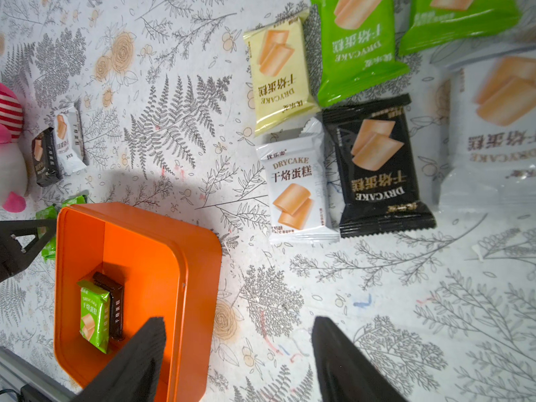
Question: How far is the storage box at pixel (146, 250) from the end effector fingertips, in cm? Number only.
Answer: 20.9

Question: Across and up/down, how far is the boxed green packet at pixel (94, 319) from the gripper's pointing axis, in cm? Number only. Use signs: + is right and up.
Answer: -17.5, -15.2

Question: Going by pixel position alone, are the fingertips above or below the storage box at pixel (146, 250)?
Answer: below

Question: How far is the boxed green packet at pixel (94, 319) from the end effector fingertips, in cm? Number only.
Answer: 26.2

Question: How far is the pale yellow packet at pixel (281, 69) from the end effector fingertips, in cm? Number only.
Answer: 17.0

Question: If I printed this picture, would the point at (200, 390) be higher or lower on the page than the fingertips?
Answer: lower

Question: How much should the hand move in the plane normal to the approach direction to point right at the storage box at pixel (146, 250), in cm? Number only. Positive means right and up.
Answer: -11.2, -8.4

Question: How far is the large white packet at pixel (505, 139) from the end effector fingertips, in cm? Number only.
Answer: 16.9

